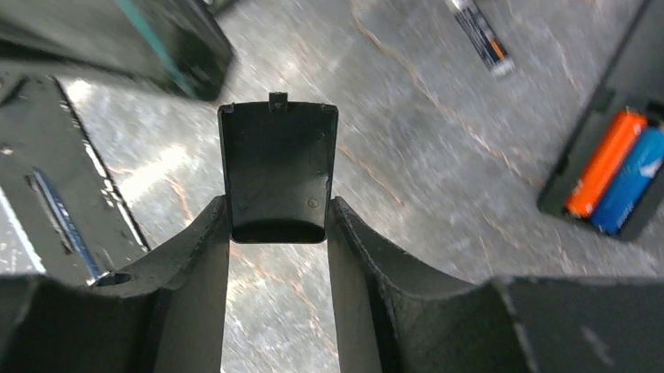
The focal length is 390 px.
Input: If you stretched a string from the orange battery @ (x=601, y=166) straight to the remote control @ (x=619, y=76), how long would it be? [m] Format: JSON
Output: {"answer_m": 0.035}
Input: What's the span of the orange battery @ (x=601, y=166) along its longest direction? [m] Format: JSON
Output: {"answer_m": 0.045}
